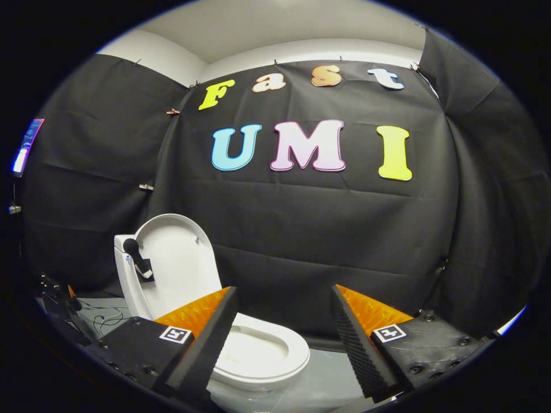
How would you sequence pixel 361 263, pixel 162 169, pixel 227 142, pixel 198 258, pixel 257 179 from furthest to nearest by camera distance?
pixel 162 169
pixel 227 142
pixel 257 179
pixel 361 263
pixel 198 258

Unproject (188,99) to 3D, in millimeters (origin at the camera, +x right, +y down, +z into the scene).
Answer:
(-847, -1180, 1379)

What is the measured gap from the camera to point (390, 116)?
28.20 inches

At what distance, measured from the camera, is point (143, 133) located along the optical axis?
1.061m

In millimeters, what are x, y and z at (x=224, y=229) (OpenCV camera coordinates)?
(-268, 138, 957)

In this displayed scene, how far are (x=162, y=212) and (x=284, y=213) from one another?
89.3cm

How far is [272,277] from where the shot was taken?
2.707ft

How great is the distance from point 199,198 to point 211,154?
323 mm

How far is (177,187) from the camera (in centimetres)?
117.2

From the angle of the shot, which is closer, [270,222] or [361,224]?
[361,224]

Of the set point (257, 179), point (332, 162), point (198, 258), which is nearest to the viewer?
point (198, 258)

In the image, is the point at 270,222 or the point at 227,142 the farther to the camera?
the point at 227,142

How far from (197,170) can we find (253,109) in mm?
566

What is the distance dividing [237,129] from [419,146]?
3.314 feet

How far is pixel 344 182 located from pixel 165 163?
126.0 cm

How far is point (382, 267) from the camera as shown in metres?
0.659

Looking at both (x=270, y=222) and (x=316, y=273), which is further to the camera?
(x=270, y=222)

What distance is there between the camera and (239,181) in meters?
0.972

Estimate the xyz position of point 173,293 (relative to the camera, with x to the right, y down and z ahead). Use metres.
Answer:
(-0.340, 0.320, 0.484)

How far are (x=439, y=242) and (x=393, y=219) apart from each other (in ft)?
0.881

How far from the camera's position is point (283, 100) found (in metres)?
0.968

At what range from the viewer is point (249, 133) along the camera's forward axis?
100.6 cm

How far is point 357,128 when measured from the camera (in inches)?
30.64
